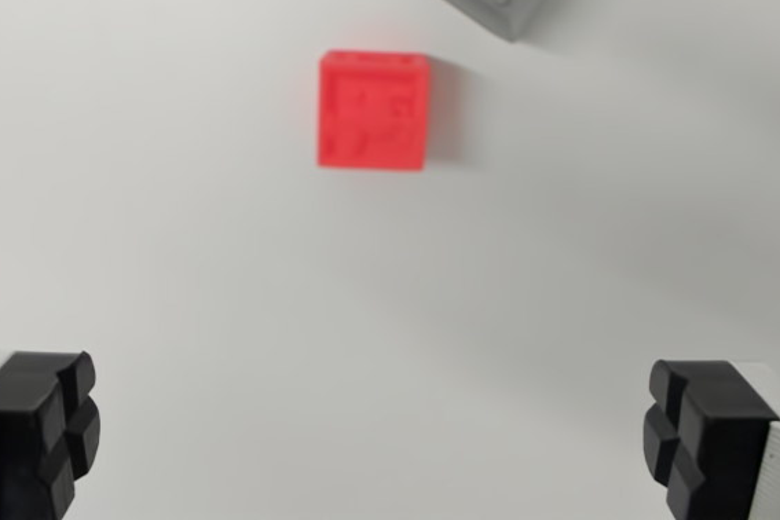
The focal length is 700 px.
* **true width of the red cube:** 5 cm
